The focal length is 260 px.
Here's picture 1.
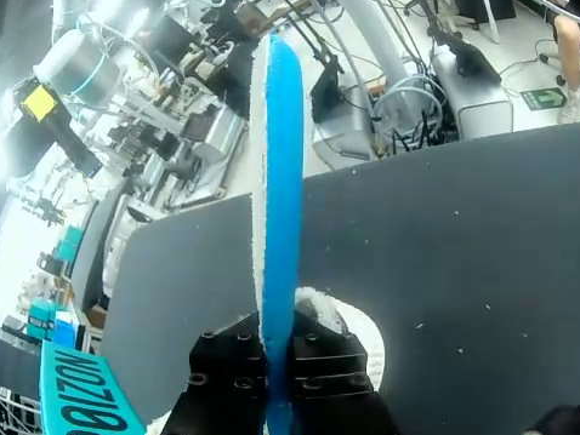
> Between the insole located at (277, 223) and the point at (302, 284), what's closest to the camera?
The insole located at (277, 223), by the look of it.
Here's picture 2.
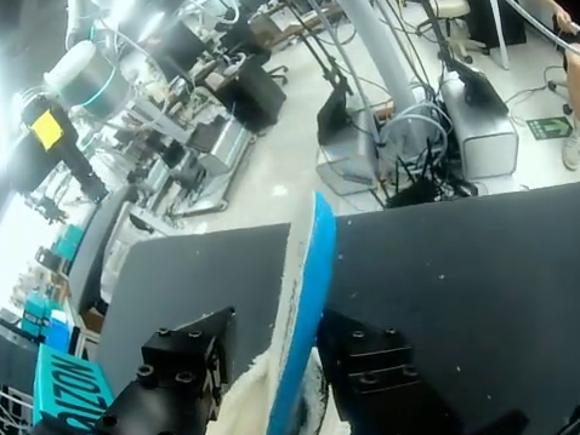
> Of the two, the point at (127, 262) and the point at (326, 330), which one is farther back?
The farther one is the point at (127, 262).
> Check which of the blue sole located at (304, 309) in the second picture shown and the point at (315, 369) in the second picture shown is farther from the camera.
The point at (315, 369) in the second picture shown.
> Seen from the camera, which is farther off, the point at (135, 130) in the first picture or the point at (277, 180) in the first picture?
My answer is the point at (135, 130) in the first picture.
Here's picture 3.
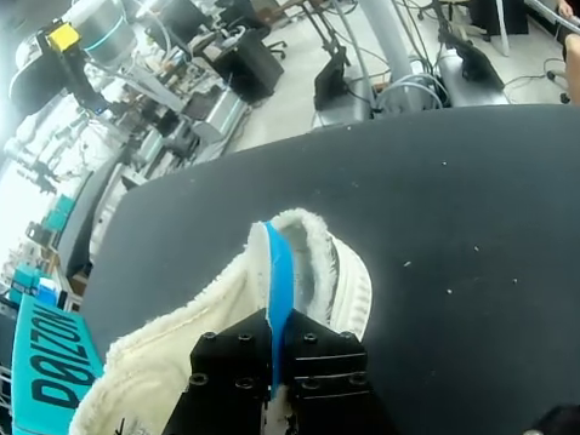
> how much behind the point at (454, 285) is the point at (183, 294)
I'd say 119 millimetres.
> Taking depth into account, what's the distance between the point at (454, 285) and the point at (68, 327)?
I'd say 553 millimetres.
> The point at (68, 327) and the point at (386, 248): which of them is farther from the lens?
Farther: the point at (68, 327)
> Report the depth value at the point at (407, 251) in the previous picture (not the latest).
About 187 millimetres.
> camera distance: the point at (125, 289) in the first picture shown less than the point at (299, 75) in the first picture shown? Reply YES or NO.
NO.
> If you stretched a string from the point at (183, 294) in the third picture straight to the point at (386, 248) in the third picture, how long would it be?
I'd say 201 millimetres.
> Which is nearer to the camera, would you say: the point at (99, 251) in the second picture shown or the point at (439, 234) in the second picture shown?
The closer one is the point at (439, 234) in the second picture shown.
